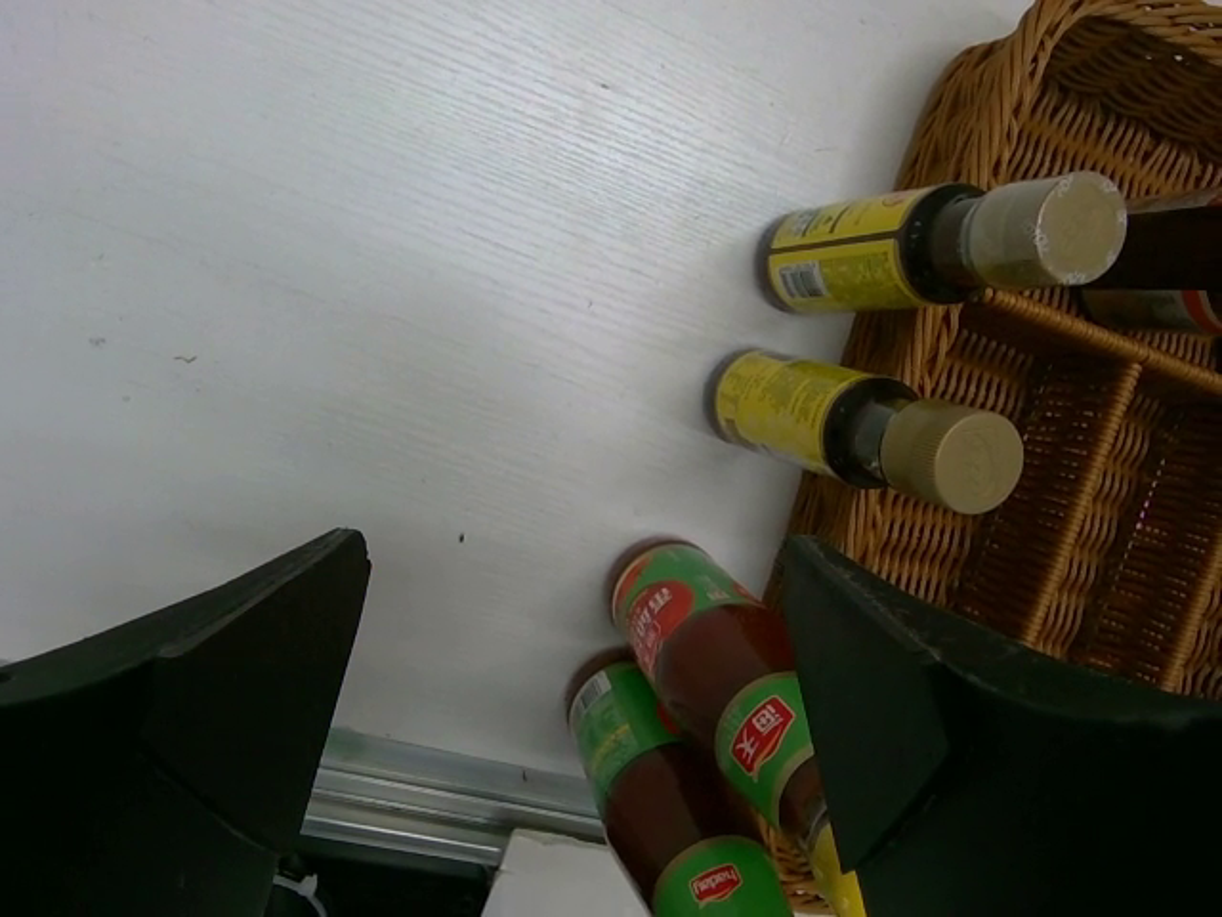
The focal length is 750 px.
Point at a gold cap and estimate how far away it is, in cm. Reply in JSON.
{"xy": [951, 457], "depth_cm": 19.2}
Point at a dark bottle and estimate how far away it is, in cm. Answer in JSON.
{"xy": [905, 249], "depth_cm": 23.1}
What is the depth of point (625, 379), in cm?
32.4
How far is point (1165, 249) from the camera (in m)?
0.306
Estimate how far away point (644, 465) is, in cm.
33.4
